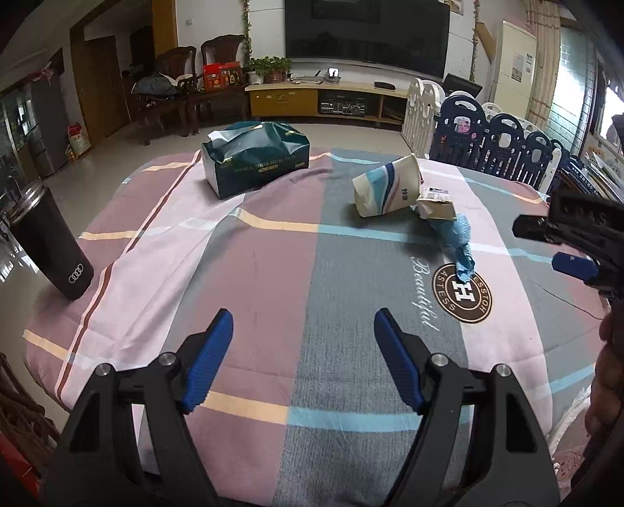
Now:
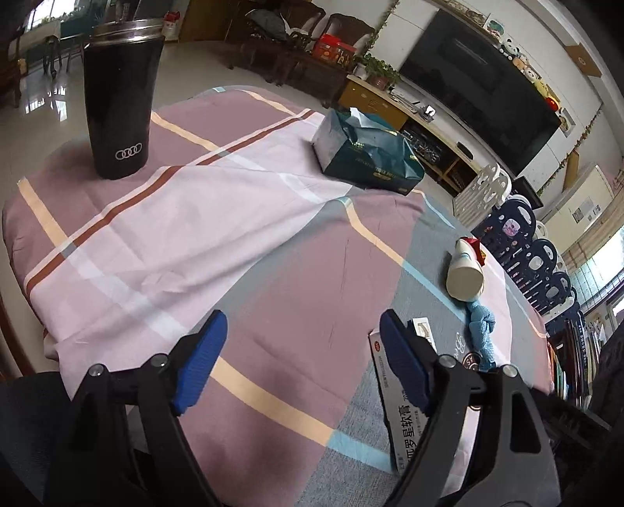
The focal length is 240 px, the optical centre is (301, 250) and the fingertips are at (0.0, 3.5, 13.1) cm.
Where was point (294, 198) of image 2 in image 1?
[197, 234]
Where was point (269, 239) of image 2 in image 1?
[180, 277]
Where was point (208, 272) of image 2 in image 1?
[145, 323]
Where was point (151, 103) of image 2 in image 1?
[72, 234]
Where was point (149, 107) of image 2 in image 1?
[73, 237]
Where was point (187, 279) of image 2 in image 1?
[132, 334]
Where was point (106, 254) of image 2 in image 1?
[92, 347]
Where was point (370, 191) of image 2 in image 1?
[266, 186]
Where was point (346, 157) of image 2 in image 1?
[225, 175]
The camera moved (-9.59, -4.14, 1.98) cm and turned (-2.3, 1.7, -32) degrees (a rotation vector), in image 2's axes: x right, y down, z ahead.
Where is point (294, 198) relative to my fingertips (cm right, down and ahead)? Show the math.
Match in image 1: (197, 234)
Lens distortion: too large to triangulate
Estimated depth ≈ 25.0 cm
Right of the camera = (x - centre x) · depth / focal length = (294 - 301) · 25.0 / 240 = -0.7 cm
Down from the camera = (y - centre y) · depth / focal length = (198 - 250) · 25.0 / 240 = -5.4 cm
From the fingertips = (right, down, depth) - fingertips = (-0.7, -5.4, 25.0) - (0.0, 3.5, 13.1) = (-0.7, -8.9, 11.9) cm
If I closed now, would that point be between the fingertips? no
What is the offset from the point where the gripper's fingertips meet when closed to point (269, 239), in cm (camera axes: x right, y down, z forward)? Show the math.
Match in image 1: (180, 277)
Lens distortion: too large to triangulate
Estimated depth ≈ 19.2 cm
Right of the camera = (x - centre x) · depth / focal length = (269 - 301) · 19.2 / 240 = -2.6 cm
Down from the camera = (y - centre y) · depth / focal length = (239 - 250) · 19.2 / 240 = -0.9 cm
From the fingertips = (right, down, depth) - fingertips = (-2.6, -0.9, 19.2) - (0.0, 3.5, 13.1) = (-2.6, -4.4, 6.1) cm
If I closed now, would that point be between the fingertips? no
